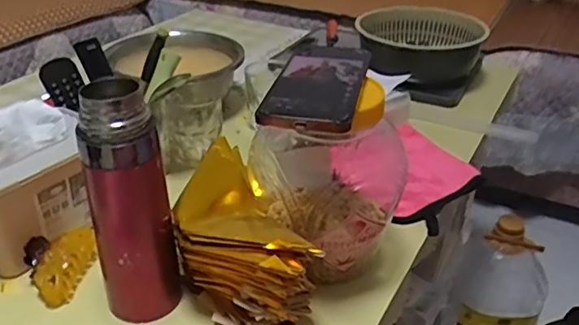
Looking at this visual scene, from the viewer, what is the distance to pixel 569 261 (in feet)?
4.410

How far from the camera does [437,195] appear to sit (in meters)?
0.654

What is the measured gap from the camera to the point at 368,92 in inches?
19.72

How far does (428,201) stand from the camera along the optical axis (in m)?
0.651

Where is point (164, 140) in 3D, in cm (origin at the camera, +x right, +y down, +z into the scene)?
(-16.4, -2.9, 72.8)

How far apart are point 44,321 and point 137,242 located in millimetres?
132

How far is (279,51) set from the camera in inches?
43.41

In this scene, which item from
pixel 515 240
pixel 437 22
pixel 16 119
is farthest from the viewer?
pixel 437 22

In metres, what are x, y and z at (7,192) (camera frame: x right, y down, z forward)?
(-0.262, 0.028, 0.516)

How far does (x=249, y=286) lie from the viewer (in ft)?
1.560

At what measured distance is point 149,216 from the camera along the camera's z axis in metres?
0.473

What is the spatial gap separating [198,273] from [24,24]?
129.0cm

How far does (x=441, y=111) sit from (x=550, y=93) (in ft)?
1.840

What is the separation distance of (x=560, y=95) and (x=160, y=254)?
3.569 feet

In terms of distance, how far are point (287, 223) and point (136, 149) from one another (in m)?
0.148

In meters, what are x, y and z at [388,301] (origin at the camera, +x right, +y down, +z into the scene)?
(0.098, 0.137, 0.548)

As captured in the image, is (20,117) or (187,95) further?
(187,95)

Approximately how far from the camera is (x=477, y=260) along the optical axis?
106.3 centimetres

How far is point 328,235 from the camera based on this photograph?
19.39 inches

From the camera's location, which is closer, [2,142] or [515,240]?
[2,142]

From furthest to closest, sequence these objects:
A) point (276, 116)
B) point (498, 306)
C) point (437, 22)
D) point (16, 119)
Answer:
1. point (437, 22)
2. point (498, 306)
3. point (16, 119)
4. point (276, 116)

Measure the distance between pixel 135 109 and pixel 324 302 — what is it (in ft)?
0.815
